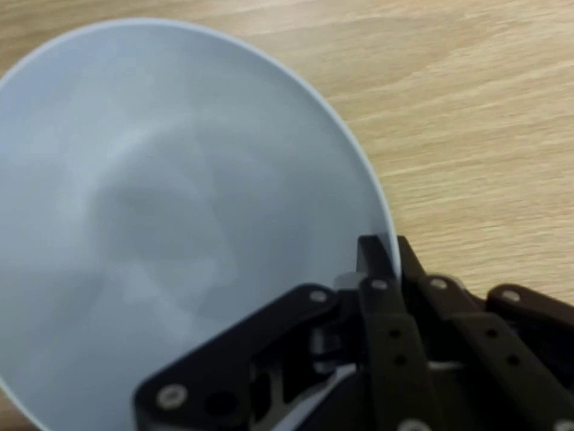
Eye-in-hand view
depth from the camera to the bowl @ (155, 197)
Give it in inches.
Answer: Roughly 7.9 in.
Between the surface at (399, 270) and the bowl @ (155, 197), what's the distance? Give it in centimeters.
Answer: I get 11.6 cm.
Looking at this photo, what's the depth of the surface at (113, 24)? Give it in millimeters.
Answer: Its depth is about 145 mm.
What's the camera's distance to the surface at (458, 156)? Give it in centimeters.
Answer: Maybe 20.0 cm.
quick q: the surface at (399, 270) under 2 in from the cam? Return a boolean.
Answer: false
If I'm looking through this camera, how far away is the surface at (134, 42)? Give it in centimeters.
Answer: I'd say 15.4 cm.
